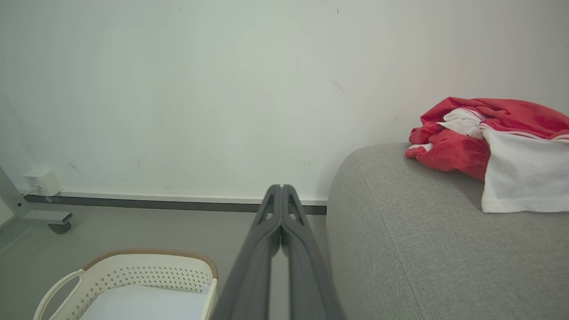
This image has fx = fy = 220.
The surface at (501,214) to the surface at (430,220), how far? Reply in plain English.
They're about 8.3 cm apart.
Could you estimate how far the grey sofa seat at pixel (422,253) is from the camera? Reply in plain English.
I'd say 24.1 cm.
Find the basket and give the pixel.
(146,266)
